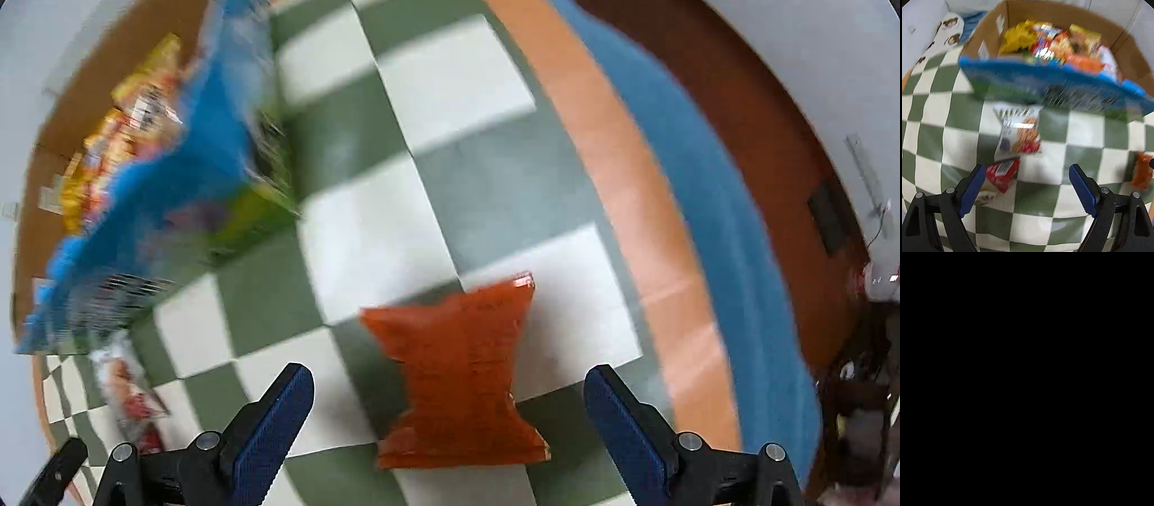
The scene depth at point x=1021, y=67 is 112 mm.
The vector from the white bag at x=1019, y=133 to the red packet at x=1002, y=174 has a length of 69 mm.
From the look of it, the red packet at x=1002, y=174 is 177 mm from the camera.
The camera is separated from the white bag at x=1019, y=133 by 179 mm.
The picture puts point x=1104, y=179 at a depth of 188 mm.
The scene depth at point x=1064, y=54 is 201 mm.
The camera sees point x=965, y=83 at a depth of 208 mm.
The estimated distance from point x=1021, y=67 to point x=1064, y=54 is 143 mm.
